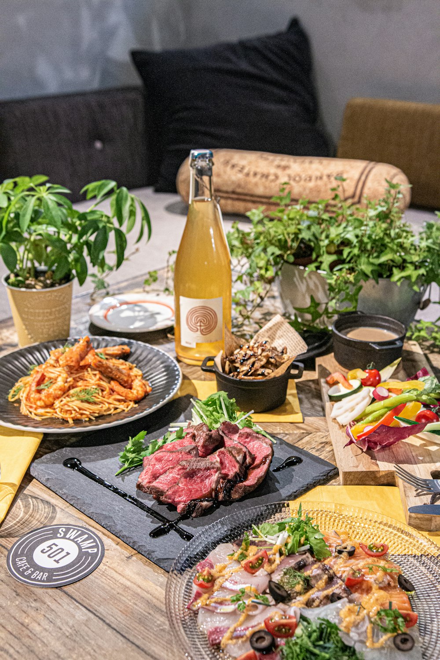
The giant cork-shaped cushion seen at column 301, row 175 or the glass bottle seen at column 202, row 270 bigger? The giant cork-shaped cushion
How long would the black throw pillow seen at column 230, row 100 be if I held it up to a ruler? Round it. Approximately 0.4m
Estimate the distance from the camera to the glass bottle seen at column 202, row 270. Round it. Approximately 1.4m
